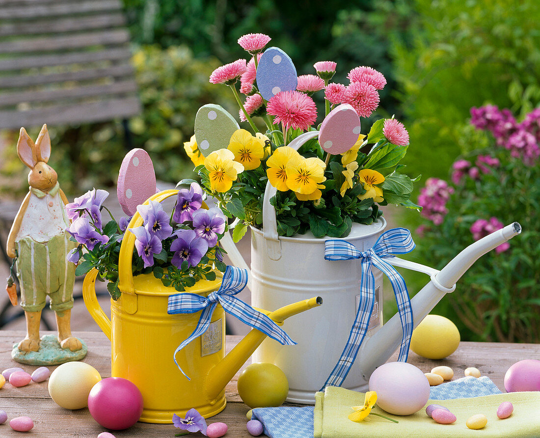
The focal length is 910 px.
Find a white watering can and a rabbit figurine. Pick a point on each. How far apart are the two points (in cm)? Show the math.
White watering can: pixel (339, 297), depth ≈ 85.1 cm
Rabbit figurine: pixel (42, 246), depth ≈ 89.5 cm
Offset across the image ≈ 29.3 cm
Depth offset = 89.5 - 85.1 = 4.4 cm
Distance = sqrt(offset across the image^2 + depth offset^2) = sqrt(29.3^2 + 4.4^2) = 29.6 cm
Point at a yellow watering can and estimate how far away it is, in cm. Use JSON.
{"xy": [165, 334], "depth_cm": 81.8}
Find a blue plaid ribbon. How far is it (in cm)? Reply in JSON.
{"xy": [366, 292], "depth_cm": 83.7}
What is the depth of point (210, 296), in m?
0.81
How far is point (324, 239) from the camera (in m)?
0.83
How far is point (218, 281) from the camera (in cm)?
84.5
